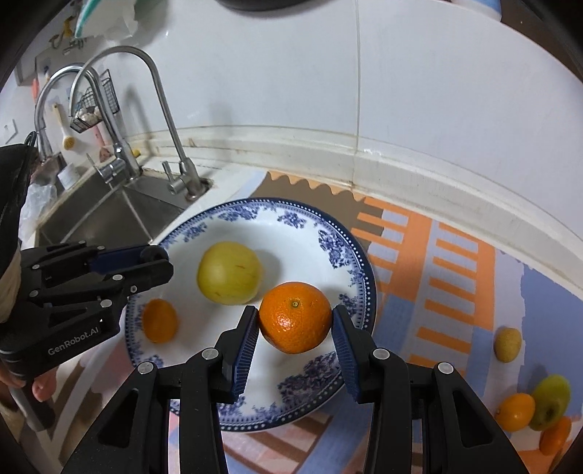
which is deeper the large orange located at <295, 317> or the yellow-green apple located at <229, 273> The yellow-green apple
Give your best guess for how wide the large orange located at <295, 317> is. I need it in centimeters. About 3.6 centimeters
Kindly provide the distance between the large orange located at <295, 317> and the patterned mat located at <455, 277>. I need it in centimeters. About 16.3 centimeters
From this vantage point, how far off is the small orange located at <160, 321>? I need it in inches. About 5.5 inches
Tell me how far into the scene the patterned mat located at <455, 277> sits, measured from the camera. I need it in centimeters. About 16.7 centimeters
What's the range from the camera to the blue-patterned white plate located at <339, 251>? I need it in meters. About 0.186 meters
